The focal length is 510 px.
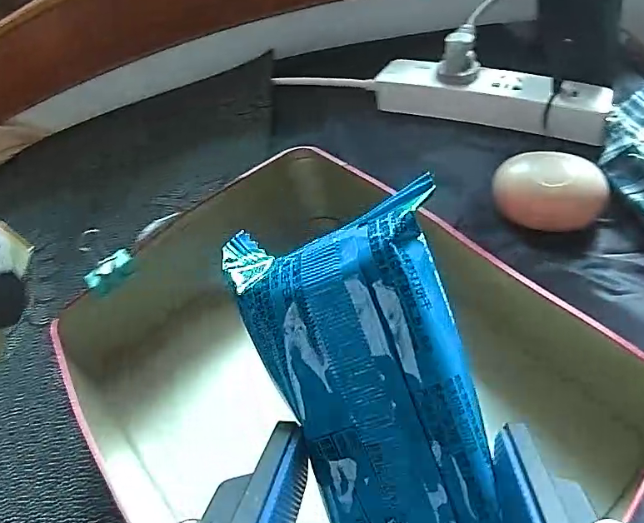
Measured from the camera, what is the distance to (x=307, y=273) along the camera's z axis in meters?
0.111

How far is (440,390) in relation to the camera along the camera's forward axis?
3.99 inches

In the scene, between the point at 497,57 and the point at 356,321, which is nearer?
the point at 356,321

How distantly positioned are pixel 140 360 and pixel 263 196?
0.118 m

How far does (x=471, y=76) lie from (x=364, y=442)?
1.078 feet

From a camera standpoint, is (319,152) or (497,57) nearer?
(319,152)

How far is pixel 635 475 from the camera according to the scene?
0.173 m

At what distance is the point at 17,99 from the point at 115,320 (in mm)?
440

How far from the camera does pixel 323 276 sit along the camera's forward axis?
0.109 meters

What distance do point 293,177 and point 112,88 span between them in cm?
36.5

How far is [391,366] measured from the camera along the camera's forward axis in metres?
0.104

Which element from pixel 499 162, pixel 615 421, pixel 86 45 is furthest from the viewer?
pixel 86 45

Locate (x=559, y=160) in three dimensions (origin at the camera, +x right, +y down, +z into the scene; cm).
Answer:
(13.8, -6.2, 27.5)

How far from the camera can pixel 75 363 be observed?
24.5 cm

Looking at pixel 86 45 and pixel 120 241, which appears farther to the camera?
pixel 86 45

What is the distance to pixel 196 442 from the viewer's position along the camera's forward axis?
0.240 meters

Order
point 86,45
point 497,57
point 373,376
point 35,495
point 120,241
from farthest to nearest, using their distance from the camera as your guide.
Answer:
point 86,45
point 497,57
point 120,241
point 35,495
point 373,376

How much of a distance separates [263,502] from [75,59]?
22.57 inches

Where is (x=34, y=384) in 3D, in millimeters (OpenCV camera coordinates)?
(-195, 76, 297)

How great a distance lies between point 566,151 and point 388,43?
253mm

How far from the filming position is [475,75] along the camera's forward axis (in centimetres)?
36.2

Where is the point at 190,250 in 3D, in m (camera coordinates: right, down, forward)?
(-0.073, -0.007, 0.279)

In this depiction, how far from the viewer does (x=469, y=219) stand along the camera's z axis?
11.93 inches
